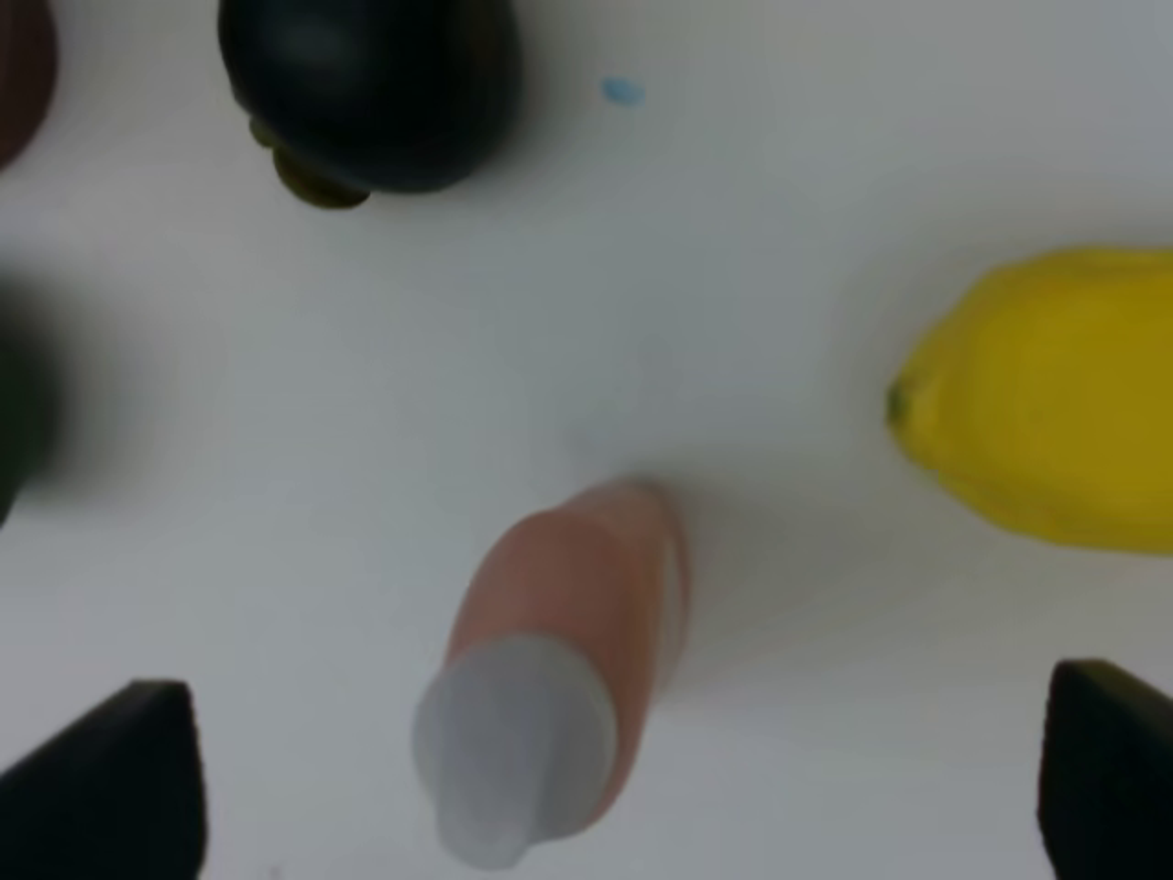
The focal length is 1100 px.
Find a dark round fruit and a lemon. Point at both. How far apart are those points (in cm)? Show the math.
Dark round fruit: at (367, 94), depth ≈ 21.0 cm
Lemon: at (1056, 393), depth ≈ 20.5 cm
Gap across the image ≈ 14.0 cm
Depth gap = 21.0 - 20.5 = 0.5 cm
Straight-line distance = √(gap across the image² + depth gap²) = √(14.0² + 0.5²) = 14.0 cm
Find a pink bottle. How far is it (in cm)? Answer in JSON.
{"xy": [548, 679], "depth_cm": 16.0}
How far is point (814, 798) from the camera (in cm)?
26.7
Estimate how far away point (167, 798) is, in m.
0.110
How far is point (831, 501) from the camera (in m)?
0.264
